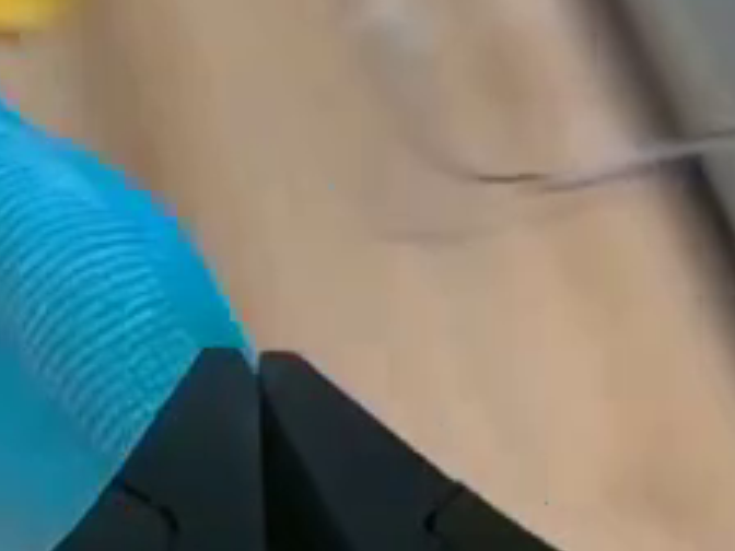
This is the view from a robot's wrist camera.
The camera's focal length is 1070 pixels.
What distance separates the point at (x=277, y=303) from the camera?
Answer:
It's about 50.5 centimetres away.
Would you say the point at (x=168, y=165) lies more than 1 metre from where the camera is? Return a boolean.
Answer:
False
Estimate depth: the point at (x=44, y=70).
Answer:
Roughly 51.1 centimetres from the viewpoint.
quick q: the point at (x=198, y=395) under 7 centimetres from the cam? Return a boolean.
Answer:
False
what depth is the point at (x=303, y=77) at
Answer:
54.7 centimetres.
